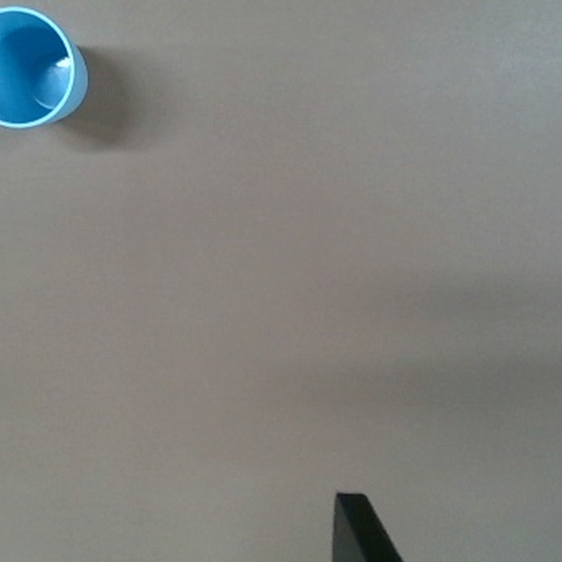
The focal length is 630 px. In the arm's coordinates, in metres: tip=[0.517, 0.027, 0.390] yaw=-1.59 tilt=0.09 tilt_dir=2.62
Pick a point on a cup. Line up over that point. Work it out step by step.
Cup: at (21, 70)
Where the gripper would land: (200, 256)
Error right in the picture ≈ -0.141 m
Error up in the picture ≈ 0.155 m
Picture right, in the arm's axes = (cos(yaw), sin(yaw)) = (cos(-1.59), sin(-1.59)) = (-0.019, -1.000)
Picture up, in the arm's axes = (-sin(yaw), cos(yaw)) = (1.000, -0.019)
Move = error right · picture right + error up · picture up = -0.141 · (-0.019, -1.000) + 0.155 · (1.000, -0.019) = (0.158, 0.138) m
Goal = tip + move = (0.517, 0.027) + (0.158, 0.138) = (0.675, 0.165) m
Distance to move = √(0.158² + 0.138²) = 0.210 m
Lined up before moving (within 0.02 m)? 0.210 ≥ 0.02, so no
